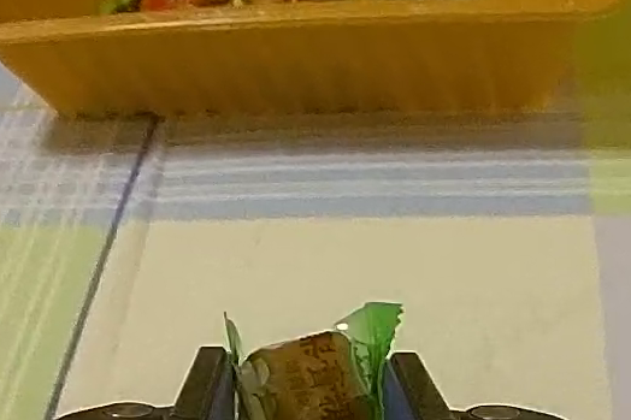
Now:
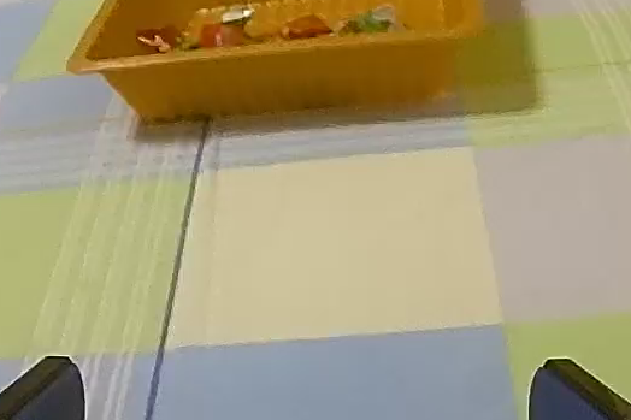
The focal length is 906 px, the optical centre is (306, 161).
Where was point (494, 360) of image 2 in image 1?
out of view
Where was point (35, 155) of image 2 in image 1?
out of view
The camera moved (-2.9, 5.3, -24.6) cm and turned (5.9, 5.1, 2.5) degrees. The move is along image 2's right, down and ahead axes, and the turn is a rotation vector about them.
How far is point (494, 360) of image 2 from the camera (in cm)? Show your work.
In image 1: out of view, so can't triangulate
Estimated depth ≈ 41.0 cm
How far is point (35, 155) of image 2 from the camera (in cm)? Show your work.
In image 1: out of view, so can't triangulate
Estimated depth ≈ 61.4 cm
